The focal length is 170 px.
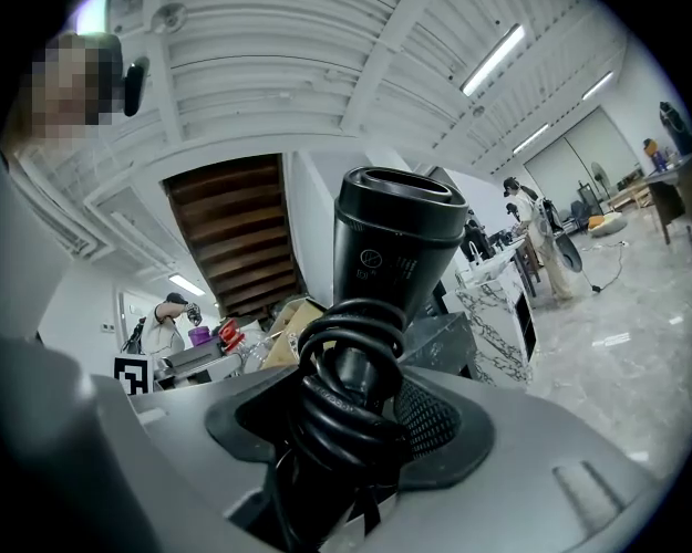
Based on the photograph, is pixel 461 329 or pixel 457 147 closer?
pixel 461 329

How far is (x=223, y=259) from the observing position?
6.151 ft

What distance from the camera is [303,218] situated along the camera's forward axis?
1919mm

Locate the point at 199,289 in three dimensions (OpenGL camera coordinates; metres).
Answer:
(-2.897, -0.234, -2.697)

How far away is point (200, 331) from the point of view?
3.136 ft

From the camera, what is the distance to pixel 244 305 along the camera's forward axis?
237.3 cm

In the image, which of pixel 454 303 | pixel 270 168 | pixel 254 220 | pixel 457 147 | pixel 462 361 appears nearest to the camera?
pixel 462 361

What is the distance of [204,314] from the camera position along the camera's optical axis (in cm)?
312.2

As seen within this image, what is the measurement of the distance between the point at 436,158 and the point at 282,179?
9.198 ft

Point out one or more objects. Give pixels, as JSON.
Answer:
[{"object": "coiled cord", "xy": [344, 398]}]

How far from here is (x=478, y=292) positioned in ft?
2.917

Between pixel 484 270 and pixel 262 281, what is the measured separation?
2.750 meters

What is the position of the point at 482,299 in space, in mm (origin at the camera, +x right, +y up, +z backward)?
(861, -139, -877)

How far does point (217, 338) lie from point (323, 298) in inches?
58.84

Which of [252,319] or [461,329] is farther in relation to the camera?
[252,319]

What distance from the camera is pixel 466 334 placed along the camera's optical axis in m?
0.448

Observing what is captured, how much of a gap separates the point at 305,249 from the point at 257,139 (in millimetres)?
1418

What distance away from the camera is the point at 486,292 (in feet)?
2.760
